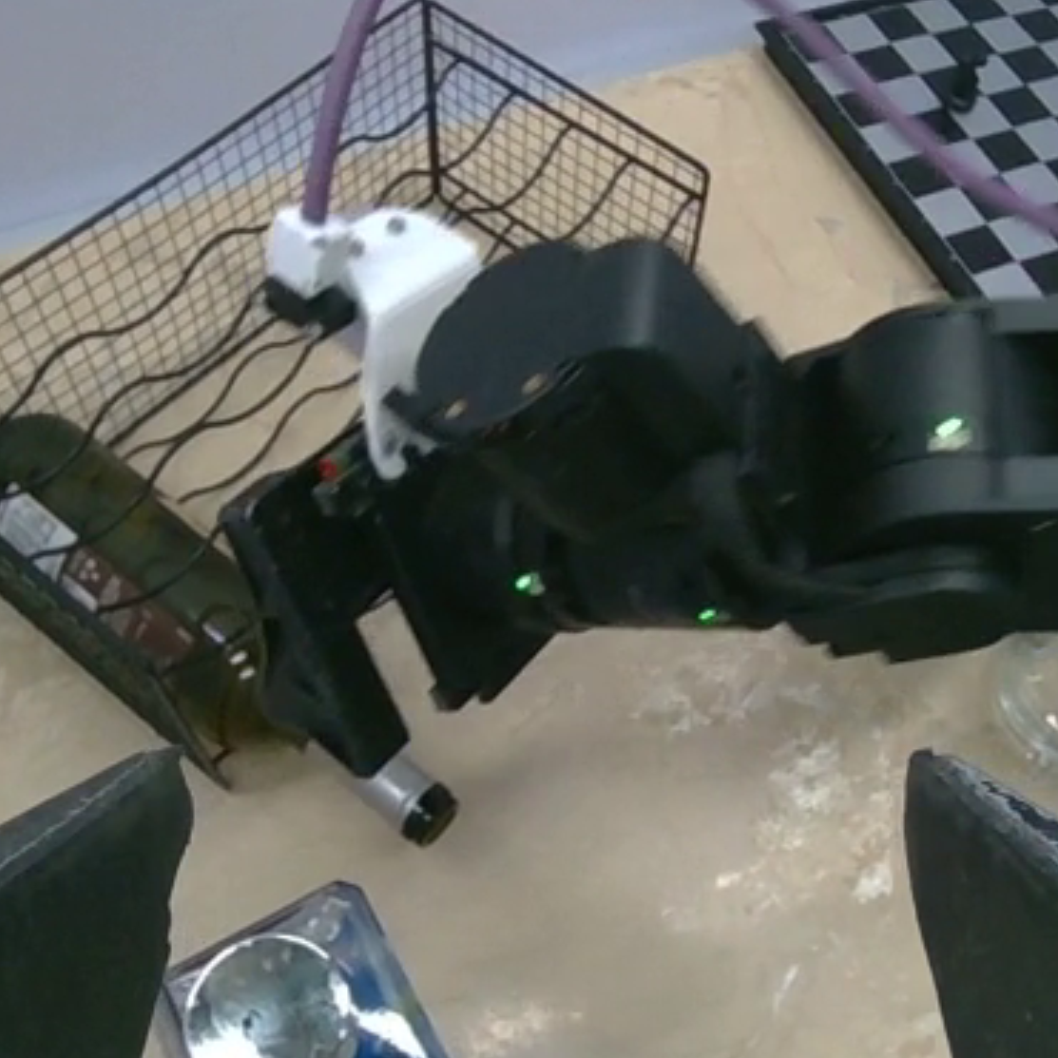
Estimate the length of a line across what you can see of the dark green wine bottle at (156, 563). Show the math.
True size ~ 5.8 cm
Edge pixels: (102, 619), (192, 528)
Size in pixels = sqrt((192 - 102)**2 + (619 - 528)**2) = 128 px
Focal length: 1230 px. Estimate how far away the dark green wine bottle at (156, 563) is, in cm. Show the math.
Distance = focal length * true size / size in pixels = 1230 * 5.8 / 128 = 55.7 cm
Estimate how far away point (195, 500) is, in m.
0.664
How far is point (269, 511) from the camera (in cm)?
36.0
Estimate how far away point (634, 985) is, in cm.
56.3
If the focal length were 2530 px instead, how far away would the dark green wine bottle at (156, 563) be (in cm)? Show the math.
Distance = focal length * true size / size in pixels = 2530 * 5.8 / 128 = 114.6 cm
